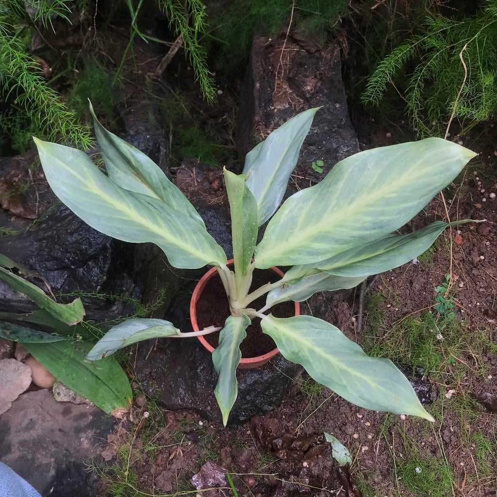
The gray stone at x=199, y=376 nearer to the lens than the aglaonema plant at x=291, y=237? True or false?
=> False.
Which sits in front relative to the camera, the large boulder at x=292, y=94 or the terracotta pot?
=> The terracotta pot.
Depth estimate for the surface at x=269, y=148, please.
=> Around 64.7 centimetres.
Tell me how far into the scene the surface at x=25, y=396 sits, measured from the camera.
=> Around 87.9 centimetres.
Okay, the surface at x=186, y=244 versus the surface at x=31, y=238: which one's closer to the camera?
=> The surface at x=186, y=244.
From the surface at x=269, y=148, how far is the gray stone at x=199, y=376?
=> Around 38.2 centimetres.
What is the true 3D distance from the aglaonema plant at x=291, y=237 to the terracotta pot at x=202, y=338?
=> Around 22.0 centimetres.
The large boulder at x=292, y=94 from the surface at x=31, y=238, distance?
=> Around 49.5 centimetres.
